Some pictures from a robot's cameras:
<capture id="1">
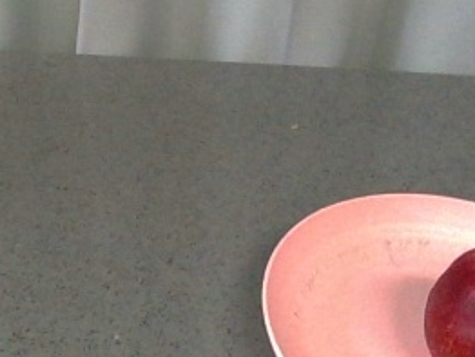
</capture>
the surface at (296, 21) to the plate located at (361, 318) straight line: 35 centimetres.
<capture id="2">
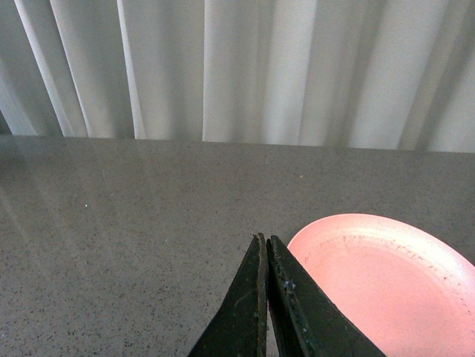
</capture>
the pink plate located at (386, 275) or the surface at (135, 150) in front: The pink plate located at (386, 275).
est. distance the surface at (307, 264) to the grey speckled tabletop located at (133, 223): 26 centimetres.
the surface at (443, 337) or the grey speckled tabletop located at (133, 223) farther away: The grey speckled tabletop located at (133, 223).
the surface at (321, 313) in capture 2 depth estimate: 6 centimetres.
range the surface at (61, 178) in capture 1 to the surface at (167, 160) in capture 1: 9 centimetres.
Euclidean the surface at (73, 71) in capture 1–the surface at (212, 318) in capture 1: 35 centimetres.
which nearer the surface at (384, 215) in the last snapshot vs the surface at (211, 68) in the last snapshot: The surface at (384, 215) in the last snapshot.
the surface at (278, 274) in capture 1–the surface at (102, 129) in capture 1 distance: 23 centimetres.
